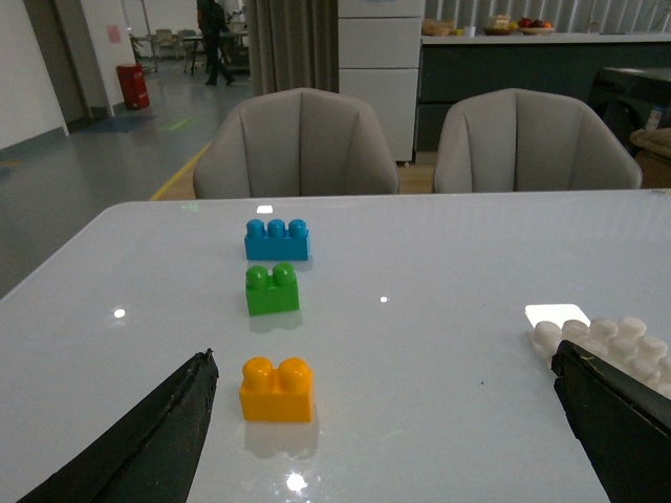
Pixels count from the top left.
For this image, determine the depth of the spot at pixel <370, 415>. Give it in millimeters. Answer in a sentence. By my estimate, the spot at pixel <370, 415> is 391 millimeters from the camera.
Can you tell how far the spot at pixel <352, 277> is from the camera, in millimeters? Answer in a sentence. The camera's distance to the spot at pixel <352, 277> comes out to 605 millimeters.
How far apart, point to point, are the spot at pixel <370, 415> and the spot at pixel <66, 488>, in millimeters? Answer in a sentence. In the real scene, the spot at pixel <370, 415> and the spot at pixel <66, 488> are separated by 356 millimeters, point to point.
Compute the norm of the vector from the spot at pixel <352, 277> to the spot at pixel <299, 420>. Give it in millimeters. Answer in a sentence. The 3D distance between the spot at pixel <352, 277> and the spot at pixel <299, 420> comes to 261 millimeters.
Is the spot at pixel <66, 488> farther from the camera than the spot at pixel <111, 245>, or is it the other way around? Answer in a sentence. Of the spot at pixel <66, 488> and the spot at pixel <111, 245>, the one sitting further away is the spot at pixel <111, 245>.
